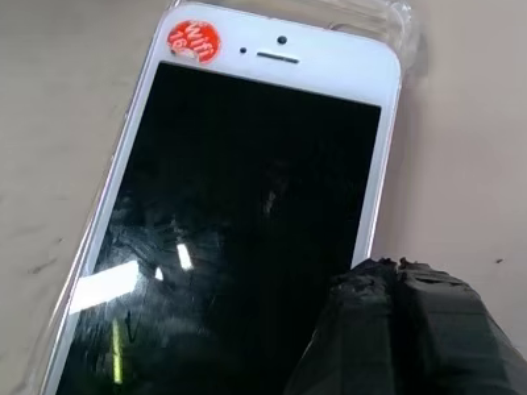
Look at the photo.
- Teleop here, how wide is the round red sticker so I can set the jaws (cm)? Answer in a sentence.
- Side to side, the width of the round red sticker is about 1.1cm.
